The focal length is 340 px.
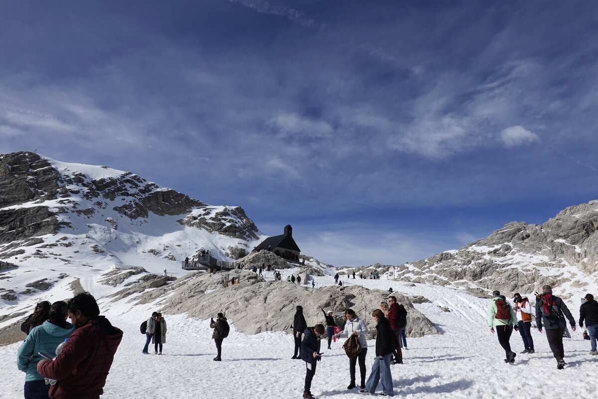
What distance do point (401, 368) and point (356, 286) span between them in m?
17.7

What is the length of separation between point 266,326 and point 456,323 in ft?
49.2

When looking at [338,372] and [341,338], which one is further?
[341,338]

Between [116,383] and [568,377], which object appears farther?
[116,383]

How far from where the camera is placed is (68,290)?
228 ft

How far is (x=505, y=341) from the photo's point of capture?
10695mm

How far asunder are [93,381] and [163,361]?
39.8ft

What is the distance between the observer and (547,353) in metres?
12.1

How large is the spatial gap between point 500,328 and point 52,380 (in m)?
11.5

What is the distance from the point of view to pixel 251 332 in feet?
78.4

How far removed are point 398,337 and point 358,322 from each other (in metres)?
5.42

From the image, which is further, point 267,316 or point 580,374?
point 267,316

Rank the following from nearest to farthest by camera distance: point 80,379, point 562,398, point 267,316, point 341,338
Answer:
point 80,379 → point 562,398 → point 341,338 → point 267,316

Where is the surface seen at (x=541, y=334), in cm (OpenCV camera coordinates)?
(1552, 866, 2188)

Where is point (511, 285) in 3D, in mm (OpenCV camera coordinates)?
(47529, 19224, 76438)

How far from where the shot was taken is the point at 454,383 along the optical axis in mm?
9125

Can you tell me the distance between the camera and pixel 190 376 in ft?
39.3

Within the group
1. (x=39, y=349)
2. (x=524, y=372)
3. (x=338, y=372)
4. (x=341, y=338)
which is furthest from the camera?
(x=341, y=338)

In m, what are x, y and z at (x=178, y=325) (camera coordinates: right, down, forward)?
(-10.02, 10.43, 28.34)

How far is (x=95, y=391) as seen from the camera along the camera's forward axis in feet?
13.5

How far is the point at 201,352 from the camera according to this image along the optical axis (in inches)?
700

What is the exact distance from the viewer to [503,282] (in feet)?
257

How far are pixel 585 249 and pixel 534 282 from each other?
1708cm
